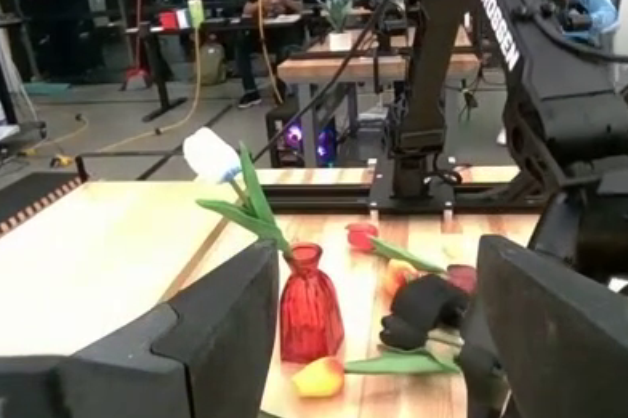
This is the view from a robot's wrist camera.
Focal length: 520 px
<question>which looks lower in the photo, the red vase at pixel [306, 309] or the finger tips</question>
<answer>the red vase at pixel [306, 309]</answer>
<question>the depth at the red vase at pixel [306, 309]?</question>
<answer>47.8 cm</answer>
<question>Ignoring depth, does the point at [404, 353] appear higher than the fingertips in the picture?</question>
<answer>no</answer>
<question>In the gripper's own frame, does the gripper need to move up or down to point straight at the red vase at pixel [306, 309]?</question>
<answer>down</answer>
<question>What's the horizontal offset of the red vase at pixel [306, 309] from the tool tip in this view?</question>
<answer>3.7 cm left</answer>
